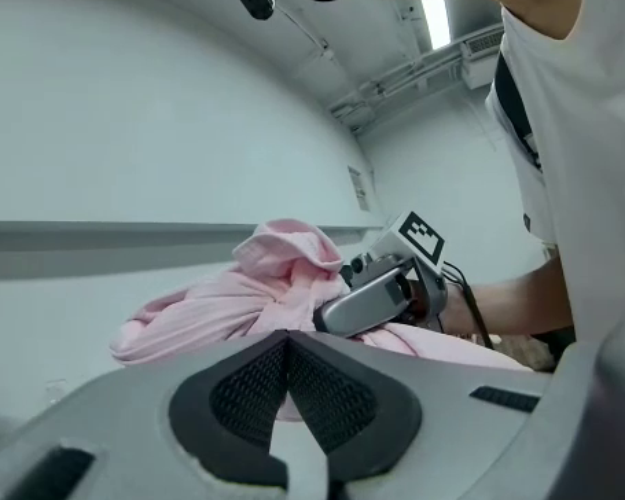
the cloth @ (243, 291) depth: 14.2 centimeters.
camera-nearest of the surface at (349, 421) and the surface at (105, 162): The surface at (349, 421).
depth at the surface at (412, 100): 218.2 centimeters.
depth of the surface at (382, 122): 247.0 centimeters.
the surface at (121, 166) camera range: 50.3 centimeters.
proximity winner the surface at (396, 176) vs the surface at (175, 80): The surface at (175, 80).
